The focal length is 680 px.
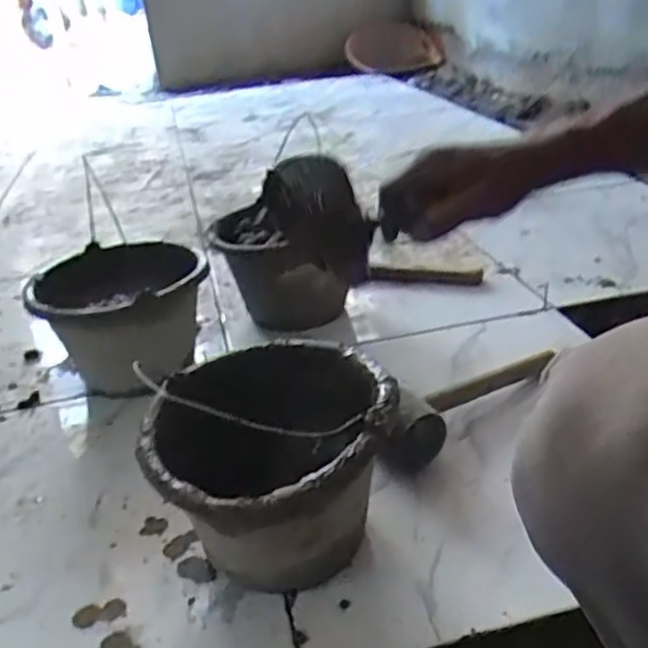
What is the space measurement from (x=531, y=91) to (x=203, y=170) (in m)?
1.412

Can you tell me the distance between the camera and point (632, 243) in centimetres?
124.4

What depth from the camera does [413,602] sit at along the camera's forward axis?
0.603m

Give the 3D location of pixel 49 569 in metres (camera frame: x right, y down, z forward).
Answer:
(-0.264, 0.237, 0.660)

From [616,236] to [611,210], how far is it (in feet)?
0.170

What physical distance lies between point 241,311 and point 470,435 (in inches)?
19.41

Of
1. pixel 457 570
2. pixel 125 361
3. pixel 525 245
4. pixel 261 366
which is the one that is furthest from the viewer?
pixel 525 245

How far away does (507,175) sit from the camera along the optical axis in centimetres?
51.0

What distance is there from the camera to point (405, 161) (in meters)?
2.030

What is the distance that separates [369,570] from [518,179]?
373mm

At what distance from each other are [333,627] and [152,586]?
0.179m

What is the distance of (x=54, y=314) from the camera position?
836 mm

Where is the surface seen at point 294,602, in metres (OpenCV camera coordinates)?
(-0.027, 0.247, 0.609)

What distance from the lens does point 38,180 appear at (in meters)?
1.850

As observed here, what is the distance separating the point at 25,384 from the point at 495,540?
701 millimetres

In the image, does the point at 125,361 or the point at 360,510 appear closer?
the point at 360,510

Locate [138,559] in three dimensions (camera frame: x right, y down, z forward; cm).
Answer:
(-18.2, 23.2, 67.5)

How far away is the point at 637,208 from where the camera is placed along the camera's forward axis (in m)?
1.406

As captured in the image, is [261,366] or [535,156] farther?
[261,366]

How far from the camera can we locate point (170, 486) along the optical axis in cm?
53.1

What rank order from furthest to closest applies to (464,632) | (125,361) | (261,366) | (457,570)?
(125,361)
(261,366)
(457,570)
(464,632)

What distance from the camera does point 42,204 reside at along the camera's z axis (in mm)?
1755
